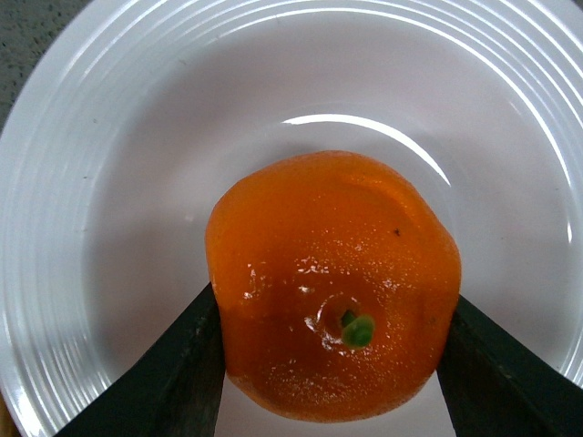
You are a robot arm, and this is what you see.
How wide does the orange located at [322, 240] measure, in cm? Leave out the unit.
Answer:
5.7
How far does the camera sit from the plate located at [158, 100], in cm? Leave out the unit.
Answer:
11.4
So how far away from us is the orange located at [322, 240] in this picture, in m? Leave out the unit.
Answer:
0.078
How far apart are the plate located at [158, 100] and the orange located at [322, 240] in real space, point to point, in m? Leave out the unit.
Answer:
0.074
